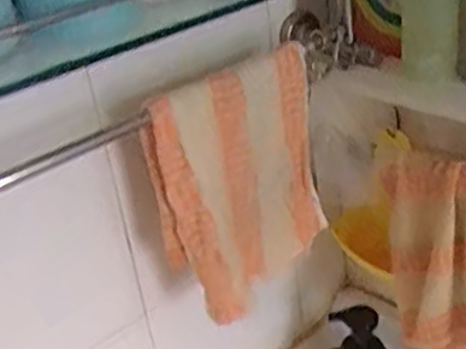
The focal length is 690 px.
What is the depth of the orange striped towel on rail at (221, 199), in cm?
58.8
